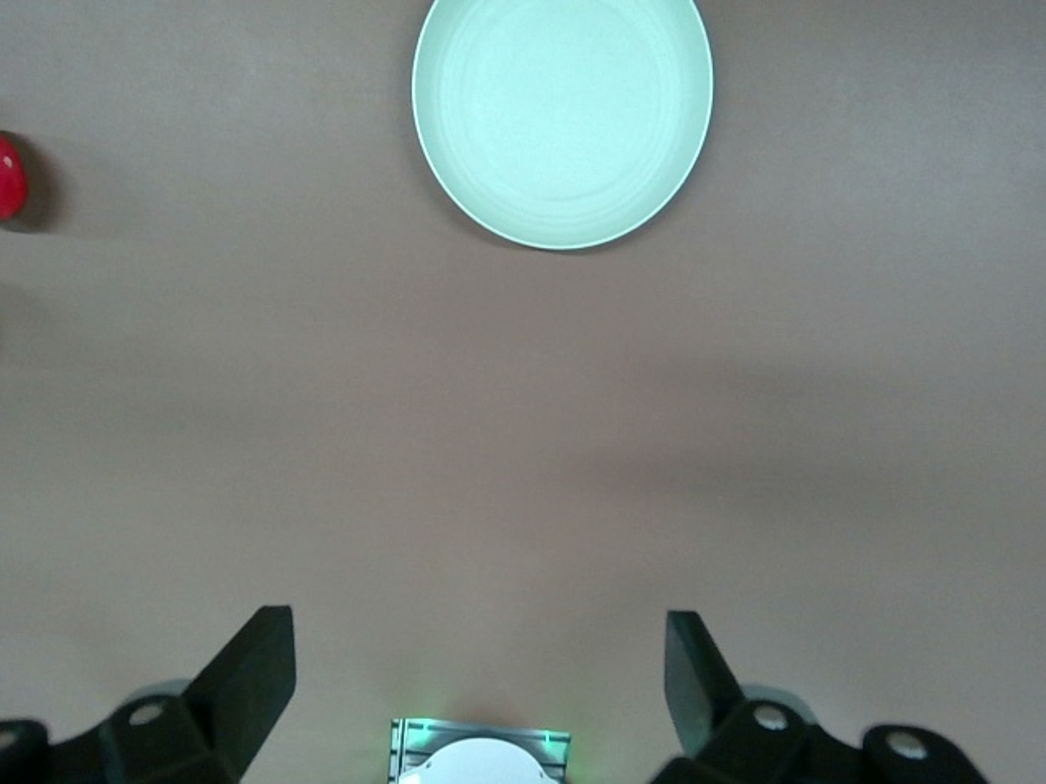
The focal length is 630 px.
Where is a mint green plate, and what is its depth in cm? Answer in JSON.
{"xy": [564, 110], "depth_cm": 49.3}
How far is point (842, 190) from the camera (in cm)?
51.1
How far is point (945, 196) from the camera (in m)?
0.512
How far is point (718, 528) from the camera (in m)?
0.592
